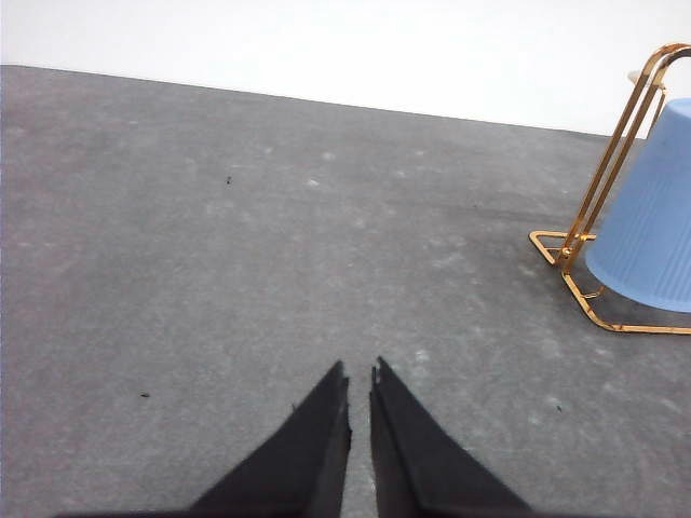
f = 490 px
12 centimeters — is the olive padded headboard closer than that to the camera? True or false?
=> This photo doesn't show any olive padded headboard.
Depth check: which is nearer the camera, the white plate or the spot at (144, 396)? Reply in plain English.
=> I don't see a white plate.
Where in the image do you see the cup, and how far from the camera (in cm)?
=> (653, 232), 29.2 centimeters
